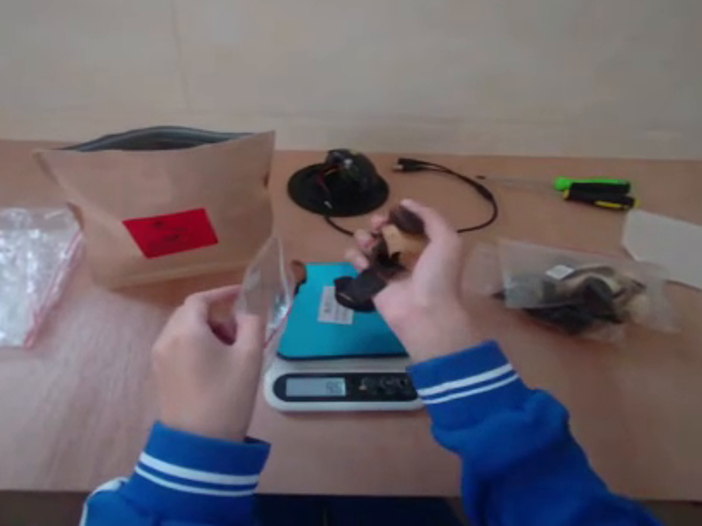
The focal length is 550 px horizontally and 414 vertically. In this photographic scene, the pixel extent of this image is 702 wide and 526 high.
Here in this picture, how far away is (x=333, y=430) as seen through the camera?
0.466 metres

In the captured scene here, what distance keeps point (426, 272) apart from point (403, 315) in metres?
0.038

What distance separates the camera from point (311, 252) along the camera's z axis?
60.9 cm

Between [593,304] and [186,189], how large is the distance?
1.235ft

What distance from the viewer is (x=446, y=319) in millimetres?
354

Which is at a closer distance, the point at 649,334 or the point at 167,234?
the point at 167,234

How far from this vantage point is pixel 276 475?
17.54 inches

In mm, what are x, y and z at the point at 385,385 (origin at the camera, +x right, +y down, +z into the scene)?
(27, 130, 478)

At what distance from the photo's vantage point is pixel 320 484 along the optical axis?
0.447 m

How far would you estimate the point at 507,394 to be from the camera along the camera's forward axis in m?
0.337

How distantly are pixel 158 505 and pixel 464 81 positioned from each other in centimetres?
61.8

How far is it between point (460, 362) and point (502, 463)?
69mm

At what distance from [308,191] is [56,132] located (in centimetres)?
34.2

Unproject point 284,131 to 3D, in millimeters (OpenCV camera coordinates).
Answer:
(-87, -227, 686)

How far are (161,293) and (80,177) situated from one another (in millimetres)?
196

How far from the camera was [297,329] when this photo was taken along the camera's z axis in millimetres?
493

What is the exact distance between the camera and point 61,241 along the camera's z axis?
1.810 ft

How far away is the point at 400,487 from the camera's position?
45.5 cm

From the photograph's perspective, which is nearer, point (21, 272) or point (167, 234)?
point (167, 234)

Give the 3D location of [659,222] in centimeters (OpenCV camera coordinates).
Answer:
(35.9, -6.6, 66.2)
